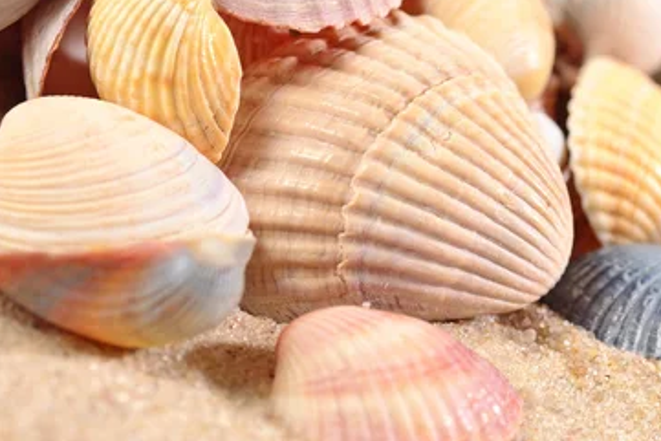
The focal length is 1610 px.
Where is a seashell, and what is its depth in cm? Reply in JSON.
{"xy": [396, 178], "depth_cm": 21.3}
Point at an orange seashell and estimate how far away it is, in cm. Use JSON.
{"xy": [390, 390], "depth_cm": 19.2}
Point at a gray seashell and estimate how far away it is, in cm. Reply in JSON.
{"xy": [634, 299], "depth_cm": 22.7}
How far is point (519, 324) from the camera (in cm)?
22.6
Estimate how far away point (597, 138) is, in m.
0.249
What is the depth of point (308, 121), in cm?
21.7
